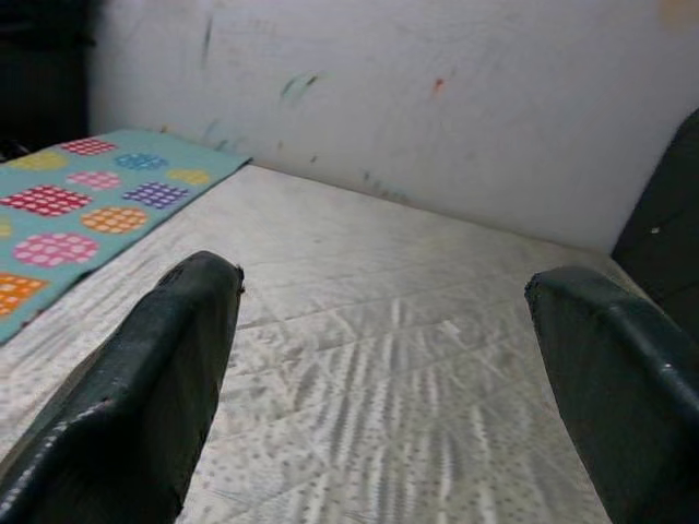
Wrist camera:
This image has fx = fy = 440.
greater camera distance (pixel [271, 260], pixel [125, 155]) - pixel [125, 155]
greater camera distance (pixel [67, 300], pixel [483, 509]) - pixel [67, 300]
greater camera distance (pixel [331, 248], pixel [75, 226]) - pixel [331, 248]
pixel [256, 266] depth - 895 millimetres
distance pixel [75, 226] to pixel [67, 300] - 250 millimetres
